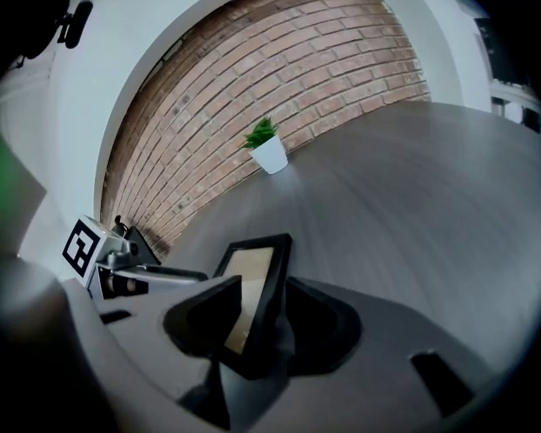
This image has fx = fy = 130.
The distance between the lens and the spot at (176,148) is 19.9 in.
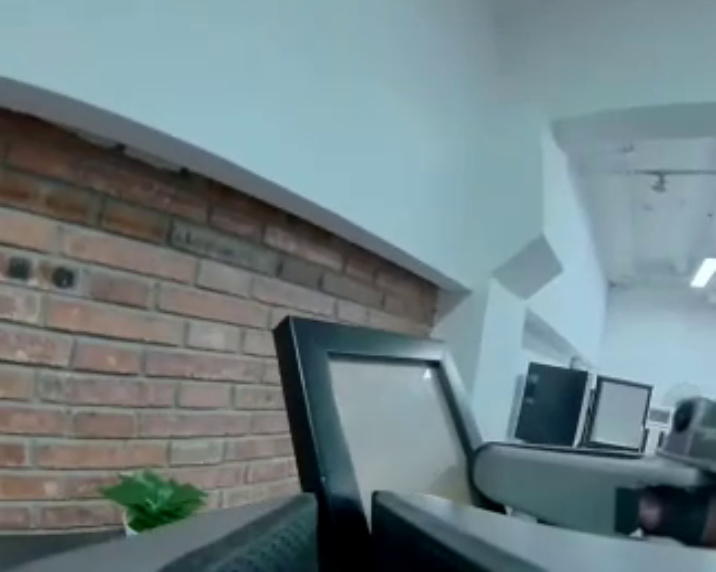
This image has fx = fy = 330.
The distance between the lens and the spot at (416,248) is 34.1 in.
